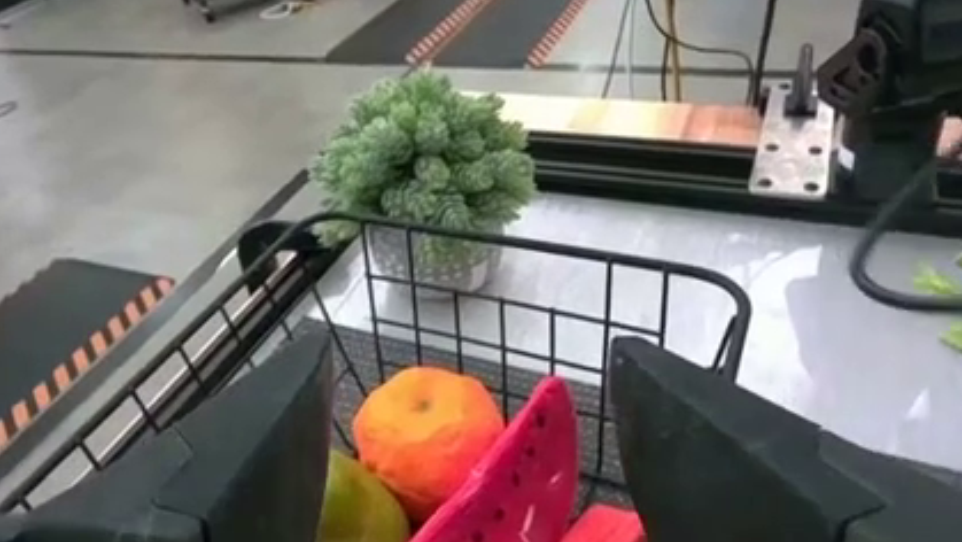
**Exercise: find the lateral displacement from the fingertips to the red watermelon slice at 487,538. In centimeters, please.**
right: 2.3 centimeters

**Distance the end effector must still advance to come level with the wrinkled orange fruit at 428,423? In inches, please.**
7.8 inches

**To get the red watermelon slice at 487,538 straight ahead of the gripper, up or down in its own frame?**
down

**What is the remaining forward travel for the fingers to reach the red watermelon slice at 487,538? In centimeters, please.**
14.6 centimeters

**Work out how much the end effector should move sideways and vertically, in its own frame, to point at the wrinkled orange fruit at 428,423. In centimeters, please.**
left: 0.1 centimeters / down: 14.5 centimeters

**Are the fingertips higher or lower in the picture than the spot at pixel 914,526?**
higher

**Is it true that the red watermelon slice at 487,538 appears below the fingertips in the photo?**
yes

